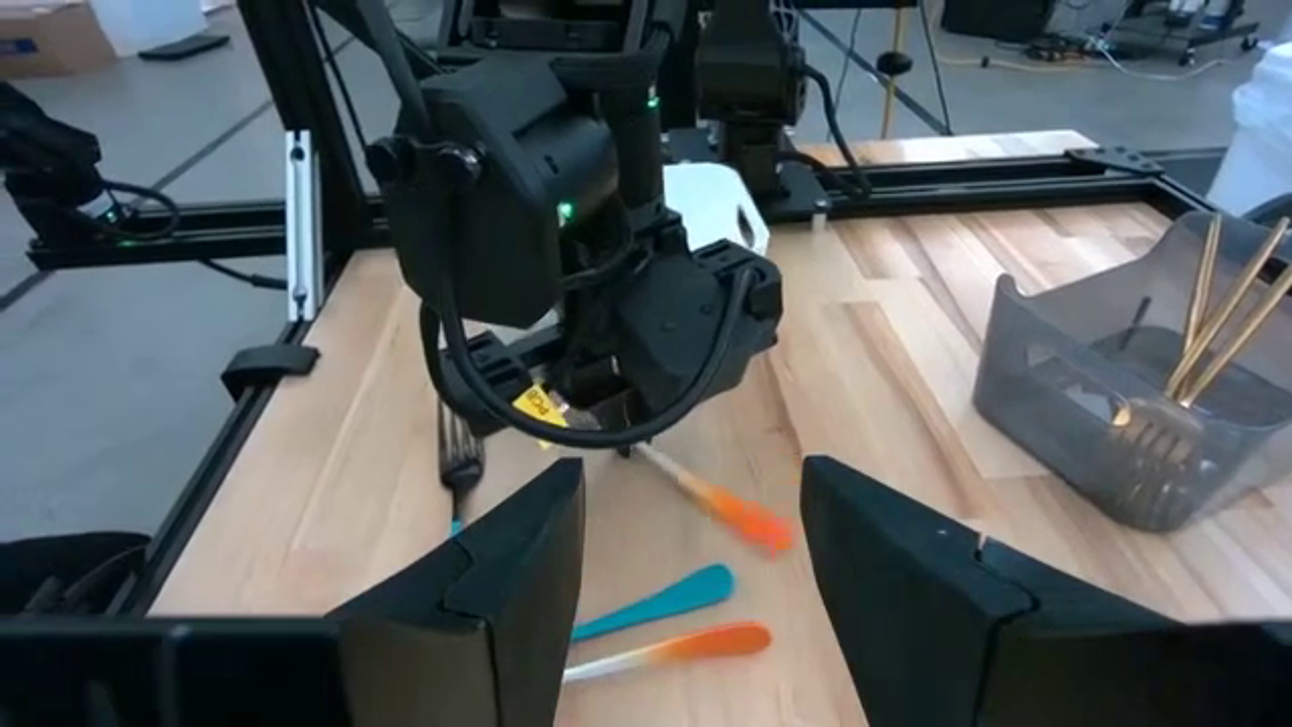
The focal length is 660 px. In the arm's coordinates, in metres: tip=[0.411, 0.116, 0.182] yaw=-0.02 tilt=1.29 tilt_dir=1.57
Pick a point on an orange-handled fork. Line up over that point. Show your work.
Orange-handled fork: at (711, 501)
Spot straight below the gripper: below the image
Gap right in the image ≈ 0.017 m
Gap up in the image ≈ 0.158 m
Image right, in the arm's axes = (cos(yaw), sin(yaw)) = (cos(-0.02), sin(-0.02)) = (1.000, -0.020)
Image up, in the arm's axes = (-sin(yaw), cos(yaw)) = (0.020, 1.000)
Move = gap right · image right + gap up · image up = 0.017 · (1.000, -0.020) + 0.158 · (0.020, 1.000) = (0.020, 0.158) m
Target = tip + move = (0.411, 0.116) + (0.020, 0.158) = (0.431, 0.274) m
Distance to move = √(0.020² + 0.158²) = 0.159 m
Lined up already (within 0.02 m)? 0.159 ≥ 0.02, so no
